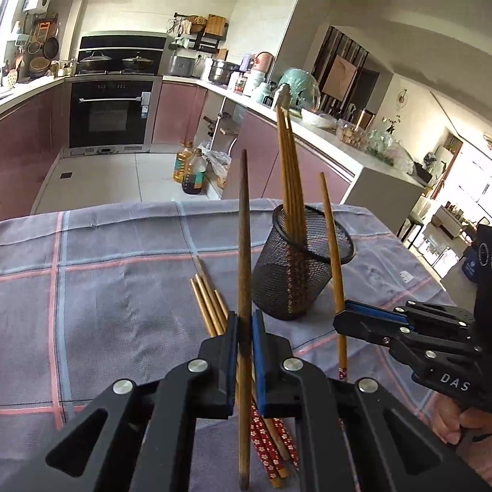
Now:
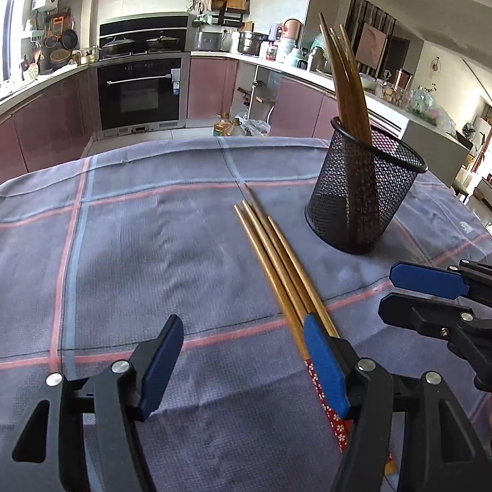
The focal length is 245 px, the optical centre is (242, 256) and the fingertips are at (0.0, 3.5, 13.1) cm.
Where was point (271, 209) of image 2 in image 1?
[219, 281]
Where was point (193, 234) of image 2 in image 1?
[154, 307]
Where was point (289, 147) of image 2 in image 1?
[239, 212]
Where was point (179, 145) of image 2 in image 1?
[141, 211]
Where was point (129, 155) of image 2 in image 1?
[98, 218]
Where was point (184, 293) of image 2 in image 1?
[150, 358]
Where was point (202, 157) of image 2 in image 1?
[162, 225]
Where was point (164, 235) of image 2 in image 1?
[131, 307]
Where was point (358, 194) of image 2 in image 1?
[290, 277]
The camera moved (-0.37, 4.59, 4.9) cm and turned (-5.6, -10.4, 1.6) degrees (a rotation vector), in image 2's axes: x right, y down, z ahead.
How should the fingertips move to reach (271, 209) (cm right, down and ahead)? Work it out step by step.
Match in image 1: (219, 281)
Lens distortion: small
Corrected for the turn = (219, 281) rotated by (5.6, 10.4, -1.6) degrees = (264, 257)
Disparity in y = 257 − 209 = 48 px
Pixels from centre = 257 − 256 = 1 px
Depth = (focal length × move down − pixels from centre × move ahead) / disparity = (245 × 4.59 − 1 × 4.9) / 48 = (1124.55 − 4.9) / 48 = 1119.65 / 48 = 23.3 cm
Right of the camera = (x − centre x) × depth / focal length = (271 − 242) × 23.3 / 245 = 2.8 cm
Down from the camera = (y − centre y) × depth / focal length = (209 − 256) × 23.3 / 245 = -4.5 cm
Offset = (right, down, depth) − fingertips = (2.8, -4.5, 23.3) − (0.0, 3.5, 13.1) = (2.8, -8.0, 10.2) cm
Between the fingers? no
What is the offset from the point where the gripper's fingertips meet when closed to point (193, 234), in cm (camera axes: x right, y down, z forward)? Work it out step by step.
Match in image 1: (154, 307)
Lens distortion: too large to triangulate
Depth by eye ≈ 19.0 cm
Right of the camera = (x − centre x) × depth / focal length = (193 − 242) × 19.0 / 245 = -3.8 cm
Down from the camera = (y − centre y) × depth / focal length = (234 − 256) × 19.0 / 245 = -1.7 cm
Offset = (right, down, depth) − fingertips = (-3.8, -1.7, 19.0) − (0.0, 3.5, 13.1) = (-3.8, -5.2, 5.9) cm
Between the fingers? no
